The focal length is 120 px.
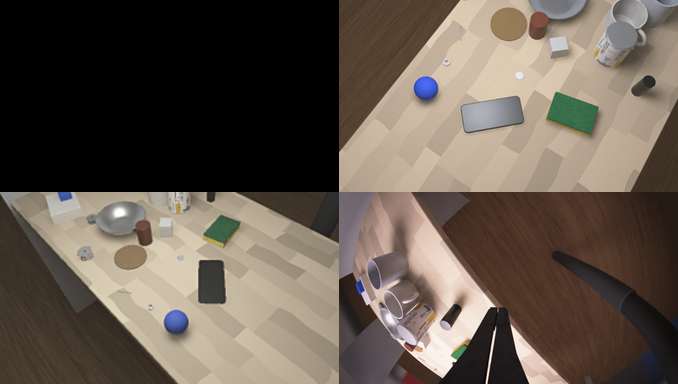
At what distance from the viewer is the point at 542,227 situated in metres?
0.894

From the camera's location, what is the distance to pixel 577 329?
4.258 ft

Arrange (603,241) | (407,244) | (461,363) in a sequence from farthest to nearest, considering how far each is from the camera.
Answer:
1. (603,241)
2. (407,244)
3. (461,363)

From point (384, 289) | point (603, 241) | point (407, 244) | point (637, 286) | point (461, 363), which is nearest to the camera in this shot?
point (461, 363)

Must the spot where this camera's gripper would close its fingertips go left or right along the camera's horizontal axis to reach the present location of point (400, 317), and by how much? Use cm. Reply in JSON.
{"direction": "left", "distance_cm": 28.5}

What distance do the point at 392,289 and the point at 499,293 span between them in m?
0.953

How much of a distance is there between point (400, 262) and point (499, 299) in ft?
3.210

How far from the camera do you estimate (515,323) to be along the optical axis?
1.118 ft

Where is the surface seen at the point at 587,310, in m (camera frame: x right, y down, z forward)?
(0.888, 0.253, 1.187)

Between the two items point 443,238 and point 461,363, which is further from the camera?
point 443,238

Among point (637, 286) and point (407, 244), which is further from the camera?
point (637, 286)

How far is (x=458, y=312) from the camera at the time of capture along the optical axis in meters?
0.286

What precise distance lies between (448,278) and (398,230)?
0.717ft

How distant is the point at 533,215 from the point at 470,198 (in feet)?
1.761

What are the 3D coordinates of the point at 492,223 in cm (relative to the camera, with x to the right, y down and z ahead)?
(-12.9, -51.6, 90.1)

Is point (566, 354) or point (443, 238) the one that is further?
point (566, 354)

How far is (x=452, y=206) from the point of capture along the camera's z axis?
715 mm

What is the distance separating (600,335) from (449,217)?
2279 mm

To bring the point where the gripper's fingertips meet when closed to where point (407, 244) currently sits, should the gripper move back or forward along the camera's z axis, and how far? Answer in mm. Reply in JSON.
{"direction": "forward", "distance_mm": 139}

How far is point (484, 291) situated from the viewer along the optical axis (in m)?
0.286

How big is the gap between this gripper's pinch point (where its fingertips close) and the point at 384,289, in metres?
0.499

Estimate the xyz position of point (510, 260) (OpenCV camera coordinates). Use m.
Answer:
(0.022, -0.228, 1.021)

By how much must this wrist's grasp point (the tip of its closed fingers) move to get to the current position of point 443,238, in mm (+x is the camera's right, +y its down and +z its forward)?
(-137, -131, 140)

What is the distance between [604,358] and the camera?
1628mm

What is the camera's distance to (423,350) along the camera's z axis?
42.0 cm

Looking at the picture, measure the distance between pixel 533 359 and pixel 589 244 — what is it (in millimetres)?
1045

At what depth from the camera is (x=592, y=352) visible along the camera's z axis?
1509mm
